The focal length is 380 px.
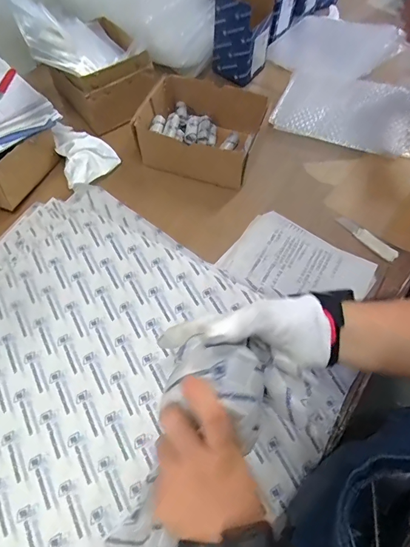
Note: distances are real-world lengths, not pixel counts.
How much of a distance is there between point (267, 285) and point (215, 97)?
383 millimetres

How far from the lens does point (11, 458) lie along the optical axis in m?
0.434

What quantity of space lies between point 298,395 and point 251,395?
2.13 inches

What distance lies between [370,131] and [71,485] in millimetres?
783

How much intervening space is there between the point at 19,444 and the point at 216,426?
29.8 cm

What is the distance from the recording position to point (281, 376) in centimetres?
33.3

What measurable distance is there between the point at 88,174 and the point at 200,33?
15.68 inches

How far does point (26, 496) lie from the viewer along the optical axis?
41.4 centimetres

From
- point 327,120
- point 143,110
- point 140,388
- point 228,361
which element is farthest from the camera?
point 327,120

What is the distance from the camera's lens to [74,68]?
26.44 inches

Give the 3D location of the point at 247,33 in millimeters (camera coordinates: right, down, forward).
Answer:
(83, -473, 748)

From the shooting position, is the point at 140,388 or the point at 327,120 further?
the point at 327,120

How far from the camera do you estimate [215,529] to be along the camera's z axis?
25.8 centimetres

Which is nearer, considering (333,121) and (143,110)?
(143,110)

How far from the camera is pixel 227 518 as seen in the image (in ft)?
0.856

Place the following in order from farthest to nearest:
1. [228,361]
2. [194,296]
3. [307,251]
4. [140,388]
[307,251]
[194,296]
[140,388]
[228,361]

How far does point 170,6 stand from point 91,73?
0.878 feet

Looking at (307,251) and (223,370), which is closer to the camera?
(223,370)

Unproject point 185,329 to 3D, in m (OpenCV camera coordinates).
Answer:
(-0.019, 0.056, 0.379)

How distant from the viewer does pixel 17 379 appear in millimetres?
482

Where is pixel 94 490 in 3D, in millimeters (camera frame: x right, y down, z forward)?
(-121, 239, 417)

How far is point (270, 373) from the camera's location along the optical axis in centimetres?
33.5

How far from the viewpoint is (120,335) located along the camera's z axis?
0.512 metres
